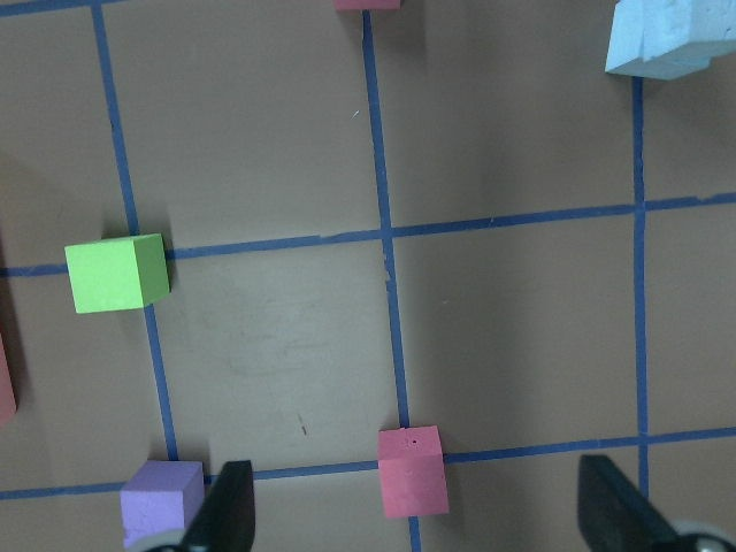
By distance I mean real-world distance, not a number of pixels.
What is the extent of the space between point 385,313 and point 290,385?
0.398 feet

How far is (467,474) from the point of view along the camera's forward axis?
548 millimetres

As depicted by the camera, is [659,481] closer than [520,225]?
No

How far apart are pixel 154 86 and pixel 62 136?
100mm

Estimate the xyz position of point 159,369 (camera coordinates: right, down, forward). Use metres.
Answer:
(-0.212, 0.092, 0.533)

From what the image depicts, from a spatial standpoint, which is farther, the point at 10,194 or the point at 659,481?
the point at 659,481

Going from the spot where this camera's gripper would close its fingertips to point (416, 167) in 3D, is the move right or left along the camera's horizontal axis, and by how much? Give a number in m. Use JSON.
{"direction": "right", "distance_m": 0.030}

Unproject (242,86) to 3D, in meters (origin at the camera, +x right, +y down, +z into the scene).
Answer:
(-0.118, -0.175, 0.488)

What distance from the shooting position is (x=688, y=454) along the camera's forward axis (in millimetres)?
542

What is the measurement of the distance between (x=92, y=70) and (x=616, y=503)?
537 mm

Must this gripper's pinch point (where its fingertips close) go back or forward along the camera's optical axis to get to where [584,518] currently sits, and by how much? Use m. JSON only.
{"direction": "back", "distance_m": 0.019}

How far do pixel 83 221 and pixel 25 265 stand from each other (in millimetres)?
74

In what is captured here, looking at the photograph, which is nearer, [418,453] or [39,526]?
[418,453]

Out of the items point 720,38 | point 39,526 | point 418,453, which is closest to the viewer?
point 720,38

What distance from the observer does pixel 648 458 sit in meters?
0.543

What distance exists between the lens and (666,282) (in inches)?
20.22

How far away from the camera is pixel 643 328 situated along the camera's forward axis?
0.521 meters

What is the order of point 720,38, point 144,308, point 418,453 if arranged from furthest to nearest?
point 144,308, point 418,453, point 720,38

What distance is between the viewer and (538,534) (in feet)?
1.831

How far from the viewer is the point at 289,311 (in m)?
0.522

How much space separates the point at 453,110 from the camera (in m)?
0.490

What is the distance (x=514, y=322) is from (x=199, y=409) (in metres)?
0.327

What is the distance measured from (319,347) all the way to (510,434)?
212 millimetres

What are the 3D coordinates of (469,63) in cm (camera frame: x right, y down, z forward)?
(8.9, -19.4, 48.3)

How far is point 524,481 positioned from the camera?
549 millimetres

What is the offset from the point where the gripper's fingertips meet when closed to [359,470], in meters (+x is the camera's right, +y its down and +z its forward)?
(-0.024, 0.141, 0.389)

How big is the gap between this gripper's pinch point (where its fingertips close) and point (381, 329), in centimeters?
36.4
